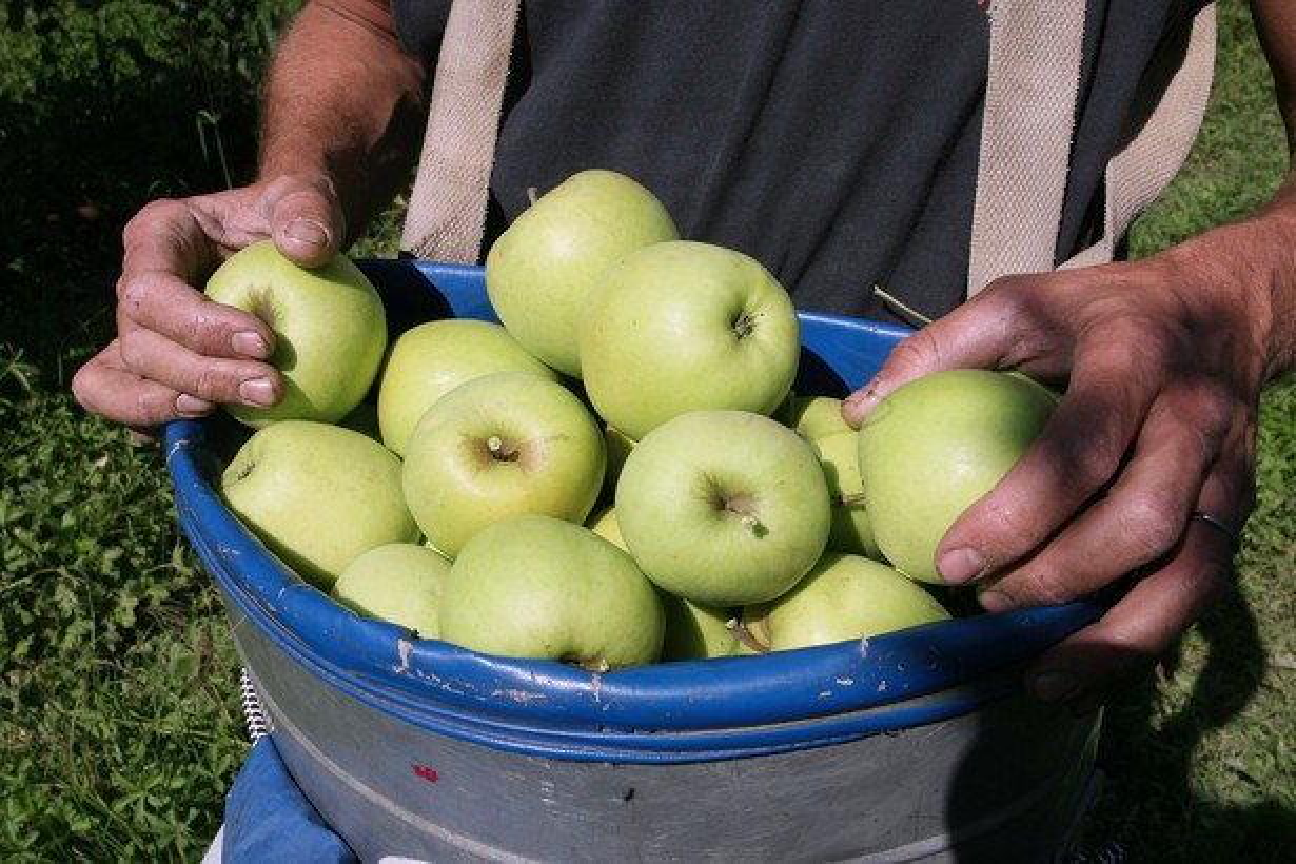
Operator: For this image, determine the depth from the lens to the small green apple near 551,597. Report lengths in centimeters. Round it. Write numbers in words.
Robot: seventy-one centimetres
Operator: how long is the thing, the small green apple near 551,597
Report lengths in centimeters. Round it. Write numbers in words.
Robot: eight centimetres
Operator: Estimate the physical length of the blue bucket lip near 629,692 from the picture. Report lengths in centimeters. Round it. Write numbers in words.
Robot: thirty centimetres
